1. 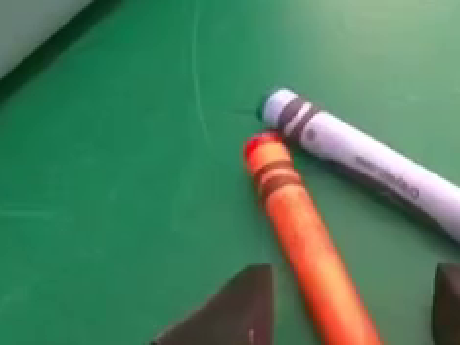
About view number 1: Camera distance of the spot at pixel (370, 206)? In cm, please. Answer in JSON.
{"result_cm": 11.3}
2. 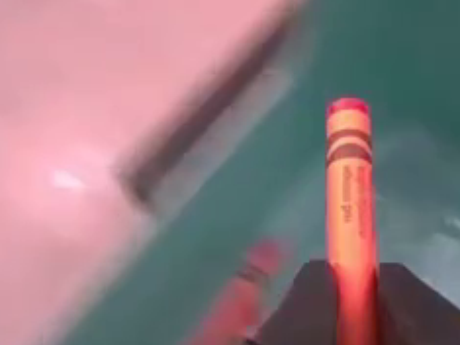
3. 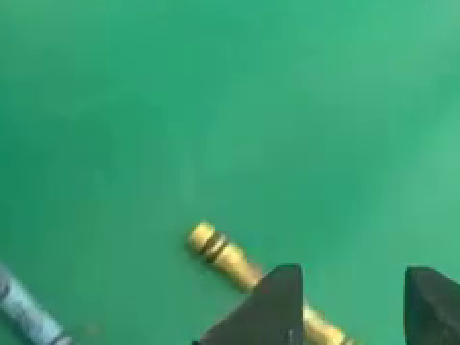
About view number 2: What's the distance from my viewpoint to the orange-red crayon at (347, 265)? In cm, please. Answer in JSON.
{"result_cm": 10.0}
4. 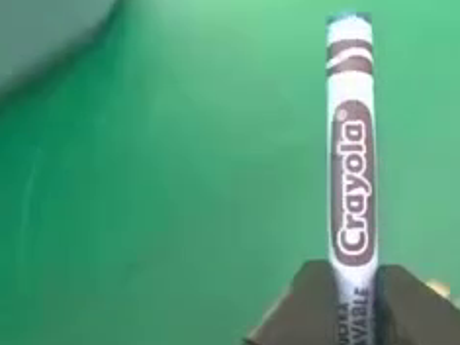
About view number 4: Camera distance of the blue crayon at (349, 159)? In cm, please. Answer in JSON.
{"result_cm": 10.5}
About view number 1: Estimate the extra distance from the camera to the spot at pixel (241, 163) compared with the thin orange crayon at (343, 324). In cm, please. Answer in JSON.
{"result_cm": 2.6}
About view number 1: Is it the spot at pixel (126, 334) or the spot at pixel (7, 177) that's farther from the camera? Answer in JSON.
{"result": "spot at pixel (7, 177)"}
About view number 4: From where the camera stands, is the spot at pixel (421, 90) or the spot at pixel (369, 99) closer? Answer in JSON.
{"result": "spot at pixel (369, 99)"}
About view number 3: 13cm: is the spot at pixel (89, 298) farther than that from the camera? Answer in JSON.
{"result": true}
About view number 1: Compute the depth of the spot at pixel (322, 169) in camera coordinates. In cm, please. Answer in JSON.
{"result_cm": 12.0}
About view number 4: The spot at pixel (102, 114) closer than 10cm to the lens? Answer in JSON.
{"result": false}
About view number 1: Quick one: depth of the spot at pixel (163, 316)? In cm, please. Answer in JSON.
{"result_cm": 11.3}
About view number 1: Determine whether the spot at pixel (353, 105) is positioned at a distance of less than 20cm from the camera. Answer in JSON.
{"result": true}
